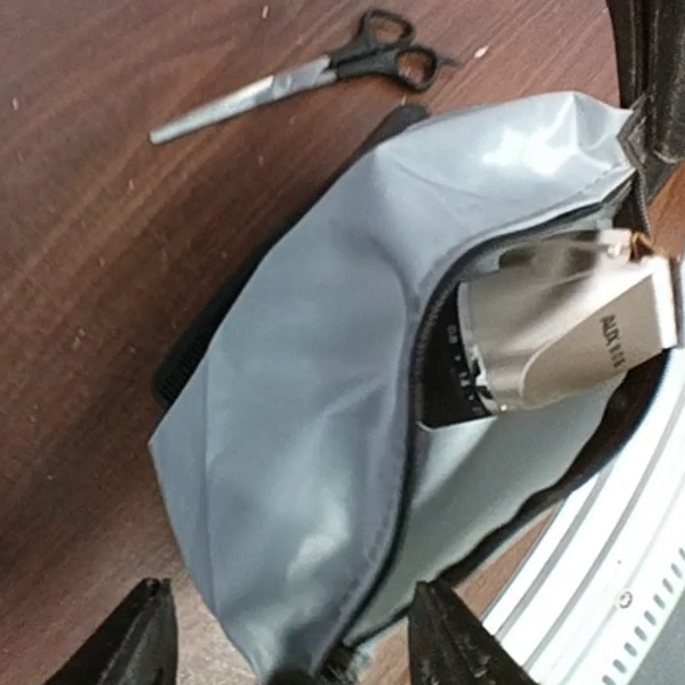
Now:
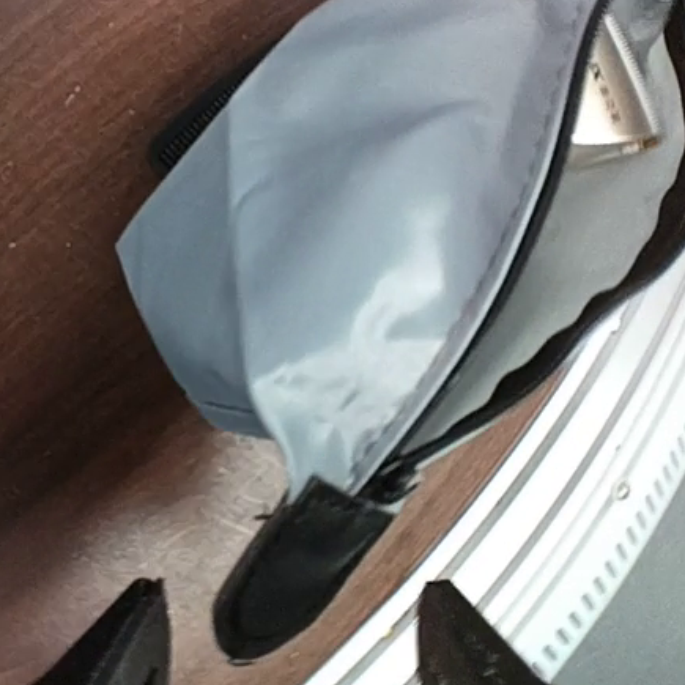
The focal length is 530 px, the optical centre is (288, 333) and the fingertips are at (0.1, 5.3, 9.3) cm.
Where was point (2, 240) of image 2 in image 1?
[40, 473]
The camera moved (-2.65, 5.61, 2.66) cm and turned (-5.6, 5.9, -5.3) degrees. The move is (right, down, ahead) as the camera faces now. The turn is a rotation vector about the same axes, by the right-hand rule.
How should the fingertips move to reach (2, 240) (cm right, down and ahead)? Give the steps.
Same point in image 1: (40, 473)
Lens distortion: too large to triangulate
Estimated depth: about 15.1 cm
Right of the camera: about -9.1 cm
Down from the camera: about -3.0 cm
From the fingertips = (right, down, depth) - fingertips = (-9.1, -3.0, 15.1) - (0.1, 5.3, 9.3) = (-9.2, -8.3, 5.8) cm
Would closing now pinch that exact spot? no
